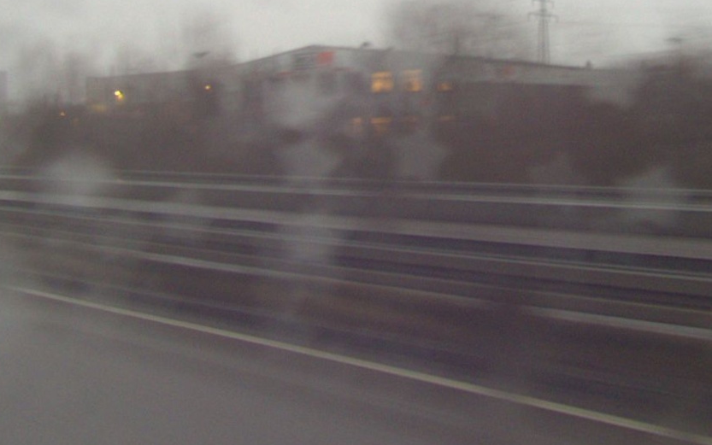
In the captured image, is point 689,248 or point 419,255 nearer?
point 689,248

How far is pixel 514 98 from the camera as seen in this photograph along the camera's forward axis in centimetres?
2694

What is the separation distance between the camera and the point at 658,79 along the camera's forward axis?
2336 centimetres

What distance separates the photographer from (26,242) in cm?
1310

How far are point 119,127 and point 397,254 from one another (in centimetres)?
3333

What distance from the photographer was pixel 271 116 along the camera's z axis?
34.3m

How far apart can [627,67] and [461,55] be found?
6433mm

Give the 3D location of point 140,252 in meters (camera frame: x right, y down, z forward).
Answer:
(-2.39, 0.31, 9.54)

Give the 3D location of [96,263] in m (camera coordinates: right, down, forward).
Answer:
(-3.38, 0.50, 11.22)

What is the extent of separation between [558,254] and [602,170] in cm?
1554

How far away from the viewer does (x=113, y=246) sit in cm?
992

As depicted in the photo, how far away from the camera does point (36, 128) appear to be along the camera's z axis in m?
42.8

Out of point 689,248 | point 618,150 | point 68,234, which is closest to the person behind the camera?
point 689,248

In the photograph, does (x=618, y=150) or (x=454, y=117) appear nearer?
(x=618, y=150)

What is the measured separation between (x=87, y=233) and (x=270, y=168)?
61.4 ft

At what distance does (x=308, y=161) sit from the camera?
28.1m

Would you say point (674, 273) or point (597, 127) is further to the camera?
point (597, 127)

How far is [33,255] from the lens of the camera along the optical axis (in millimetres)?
12113

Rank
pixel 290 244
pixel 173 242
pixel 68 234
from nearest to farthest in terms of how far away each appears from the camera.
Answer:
pixel 290 244
pixel 173 242
pixel 68 234

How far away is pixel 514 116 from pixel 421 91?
3.28 metres

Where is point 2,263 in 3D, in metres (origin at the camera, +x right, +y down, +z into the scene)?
(-4.57, 0.50, 11.16)

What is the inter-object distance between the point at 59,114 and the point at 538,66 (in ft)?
94.1

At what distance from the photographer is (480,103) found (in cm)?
2516
